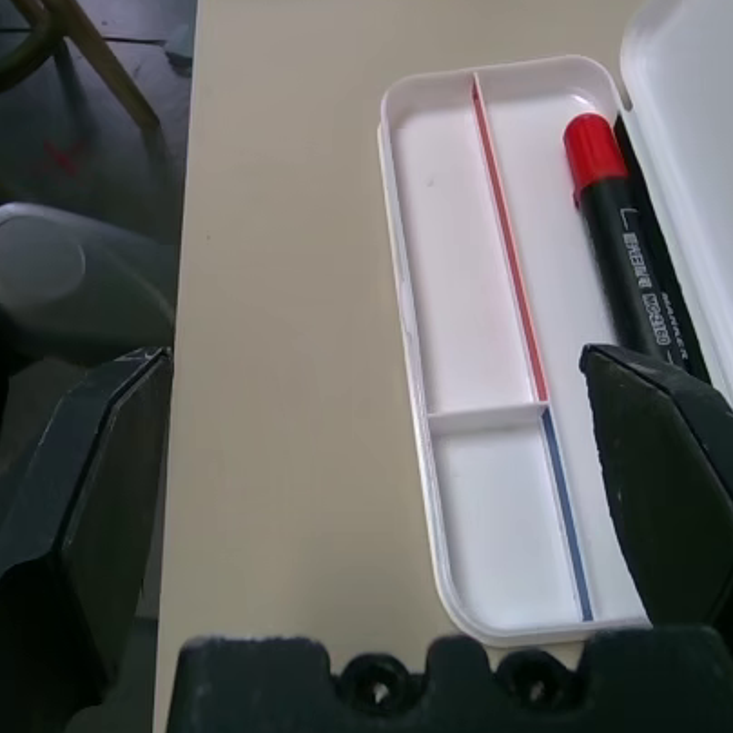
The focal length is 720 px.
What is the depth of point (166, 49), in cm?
140.7
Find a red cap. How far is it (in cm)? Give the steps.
Pixel: (594, 151)
Opposite edges: (570, 162), (616, 147)
Size in the image = √((616 − 570)² + (162 − 147)²) = 48 px
Real size ≈ 1.6 cm
Distance from the camera = focal length × real size ÷ size in the image = 720 × 1.6 ÷ 48 = 24.0 cm
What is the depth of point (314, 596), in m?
0.20
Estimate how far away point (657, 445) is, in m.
0.10
